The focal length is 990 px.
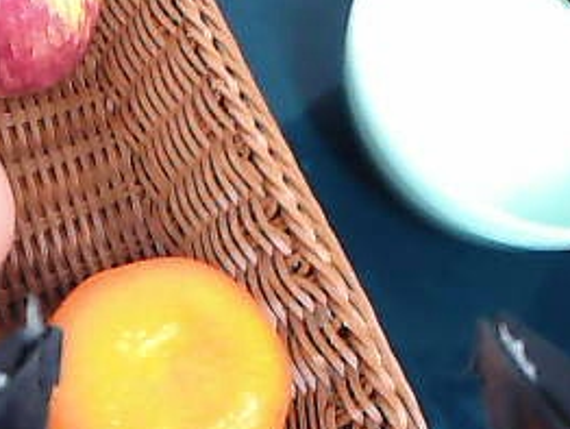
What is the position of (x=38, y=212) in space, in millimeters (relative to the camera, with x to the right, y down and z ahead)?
(-88, -1, 355)

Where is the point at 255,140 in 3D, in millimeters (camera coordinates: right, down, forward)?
(-10, -24, 326)

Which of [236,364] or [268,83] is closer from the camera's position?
[236,364]

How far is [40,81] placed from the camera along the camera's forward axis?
0.34 meters

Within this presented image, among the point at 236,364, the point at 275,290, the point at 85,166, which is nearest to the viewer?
the point at 236,364

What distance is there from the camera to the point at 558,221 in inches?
14.50

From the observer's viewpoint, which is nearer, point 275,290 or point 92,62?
point 275,290

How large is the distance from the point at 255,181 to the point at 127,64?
0.263ft

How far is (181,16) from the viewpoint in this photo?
1.138ft

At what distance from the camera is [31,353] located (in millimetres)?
117

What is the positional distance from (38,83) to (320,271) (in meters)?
0.12

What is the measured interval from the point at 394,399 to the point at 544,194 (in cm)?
13.5

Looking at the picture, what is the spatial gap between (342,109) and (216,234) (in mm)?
104

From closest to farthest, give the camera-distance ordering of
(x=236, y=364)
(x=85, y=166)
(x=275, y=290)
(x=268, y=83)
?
(x=236, y=364), (x=275, y=290), (x=85, y=166), (x=268, y=83)

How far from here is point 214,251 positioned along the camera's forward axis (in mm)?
340

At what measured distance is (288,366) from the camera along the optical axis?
0.969 feet

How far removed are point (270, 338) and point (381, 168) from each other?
0.305ft

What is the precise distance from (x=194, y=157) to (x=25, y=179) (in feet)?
0.21

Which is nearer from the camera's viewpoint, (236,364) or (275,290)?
(236,364)

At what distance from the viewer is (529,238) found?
354 mm

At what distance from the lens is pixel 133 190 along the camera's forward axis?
0.36m

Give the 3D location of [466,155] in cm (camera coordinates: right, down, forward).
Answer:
(7.6, -2.5, 41.2)

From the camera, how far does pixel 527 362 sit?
0.373 ft
